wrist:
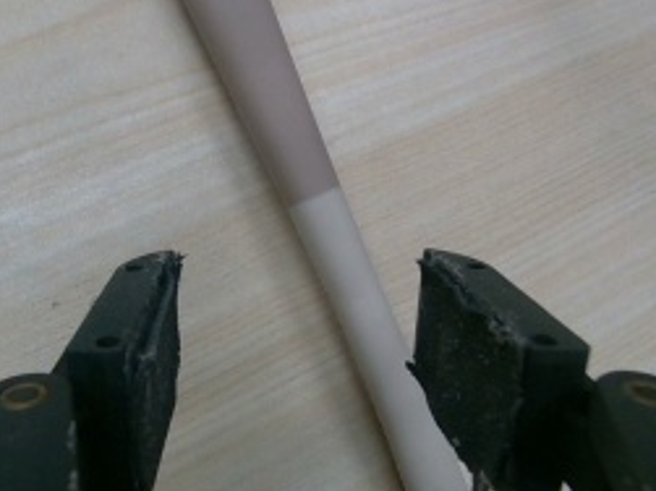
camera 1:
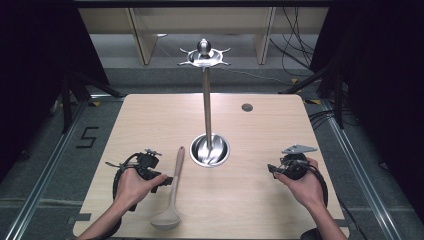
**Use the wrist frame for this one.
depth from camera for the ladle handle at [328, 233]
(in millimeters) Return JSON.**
{"answer_mm": 151}

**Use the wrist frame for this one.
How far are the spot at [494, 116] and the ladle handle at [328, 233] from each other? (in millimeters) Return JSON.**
{"answer_mm": 74}

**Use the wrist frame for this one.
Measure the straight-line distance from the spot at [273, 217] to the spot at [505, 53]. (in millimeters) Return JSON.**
{"answer_mm": 97}

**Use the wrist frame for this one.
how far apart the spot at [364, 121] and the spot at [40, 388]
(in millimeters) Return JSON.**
{"answer_mm": 129}

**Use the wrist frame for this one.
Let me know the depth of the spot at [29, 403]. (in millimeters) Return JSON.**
{"answer_mm": 62}

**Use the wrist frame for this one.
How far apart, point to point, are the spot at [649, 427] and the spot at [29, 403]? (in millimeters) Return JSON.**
{"answer_mm": 69}

